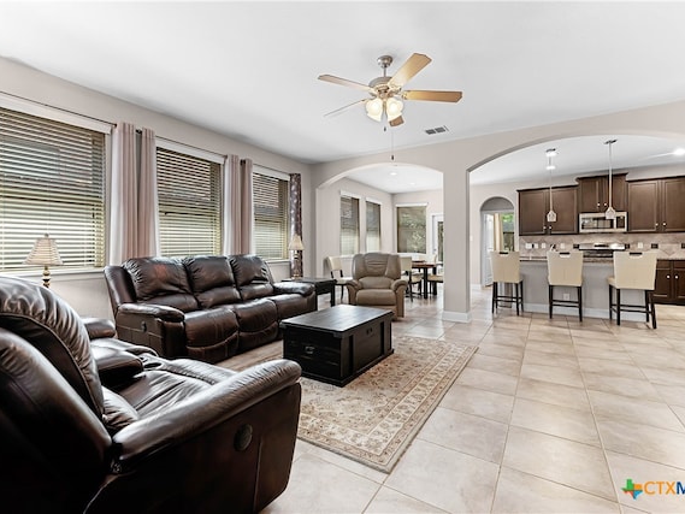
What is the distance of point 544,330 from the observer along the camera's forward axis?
14.8 feet

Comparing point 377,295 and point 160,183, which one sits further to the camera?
point 377,295

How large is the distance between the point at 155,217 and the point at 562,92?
464 cm

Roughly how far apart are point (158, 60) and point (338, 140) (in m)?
2.72

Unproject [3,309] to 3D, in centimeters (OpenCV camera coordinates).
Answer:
(-78, 12, 77)

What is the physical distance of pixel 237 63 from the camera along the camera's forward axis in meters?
2.95

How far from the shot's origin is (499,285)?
6.52 m

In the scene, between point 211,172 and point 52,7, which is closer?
point 52,7

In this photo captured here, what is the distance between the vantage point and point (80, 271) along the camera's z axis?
3.33 metres

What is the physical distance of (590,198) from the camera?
7.12 metres

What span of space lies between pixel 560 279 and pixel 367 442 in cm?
453

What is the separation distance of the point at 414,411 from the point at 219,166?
162 inches

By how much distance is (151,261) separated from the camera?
3527 mm

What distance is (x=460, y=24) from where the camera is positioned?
2.46 m

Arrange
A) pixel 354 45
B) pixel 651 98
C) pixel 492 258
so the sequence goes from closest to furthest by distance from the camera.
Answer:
1. pixel 354 45
2. pixel 651 98
3. pixel 492 258

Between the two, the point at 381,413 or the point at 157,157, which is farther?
the point at 157,157

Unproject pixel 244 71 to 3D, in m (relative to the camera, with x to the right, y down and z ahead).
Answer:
(-0.89, -1.70, 3.09)

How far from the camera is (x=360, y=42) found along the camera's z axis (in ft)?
8.70

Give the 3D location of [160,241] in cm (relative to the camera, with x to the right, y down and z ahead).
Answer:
(-222, -19, 411)

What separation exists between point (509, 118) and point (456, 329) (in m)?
2.80

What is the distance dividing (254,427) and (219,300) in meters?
2.86

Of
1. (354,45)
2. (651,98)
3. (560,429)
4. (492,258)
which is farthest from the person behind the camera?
(492,258)

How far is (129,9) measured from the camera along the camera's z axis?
226 cm
